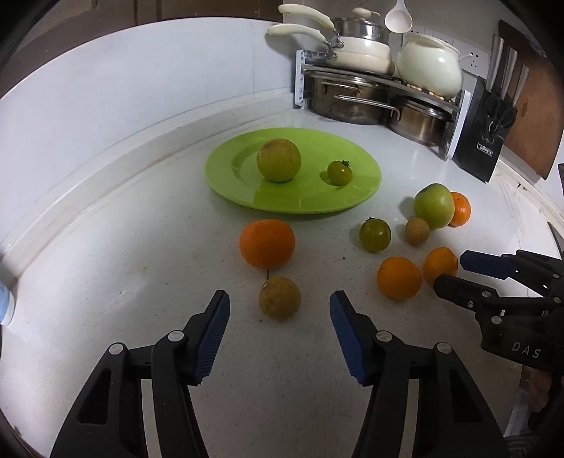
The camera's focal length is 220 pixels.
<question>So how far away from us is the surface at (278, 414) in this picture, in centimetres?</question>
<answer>~9.7 centimetres</answer>
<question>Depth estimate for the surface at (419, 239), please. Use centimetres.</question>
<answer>~17.4 centimetres</answer>
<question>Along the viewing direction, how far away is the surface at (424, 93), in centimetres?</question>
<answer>~28.2 centimetres</answer>
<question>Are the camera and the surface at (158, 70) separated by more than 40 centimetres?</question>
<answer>No</answer>
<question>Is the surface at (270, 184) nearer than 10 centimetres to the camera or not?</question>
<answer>No</answer>
